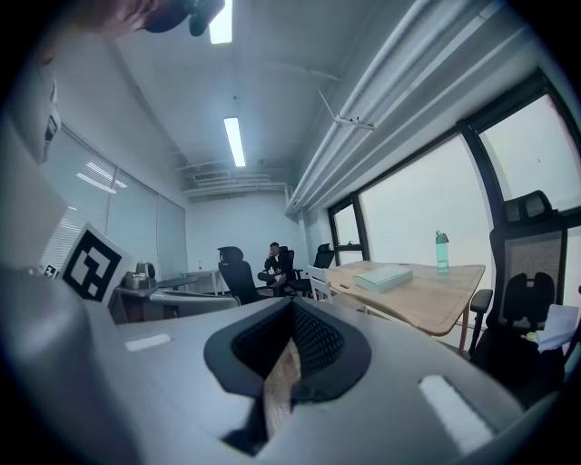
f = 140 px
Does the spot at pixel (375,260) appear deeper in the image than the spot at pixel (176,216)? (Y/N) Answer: N
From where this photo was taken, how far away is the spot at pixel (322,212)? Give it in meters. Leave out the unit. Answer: 2.88
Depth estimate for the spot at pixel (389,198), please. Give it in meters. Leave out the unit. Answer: 1.46
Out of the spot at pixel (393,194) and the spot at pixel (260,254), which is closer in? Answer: spot at pixel (393,194)
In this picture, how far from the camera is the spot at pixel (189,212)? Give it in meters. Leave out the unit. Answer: 3.05
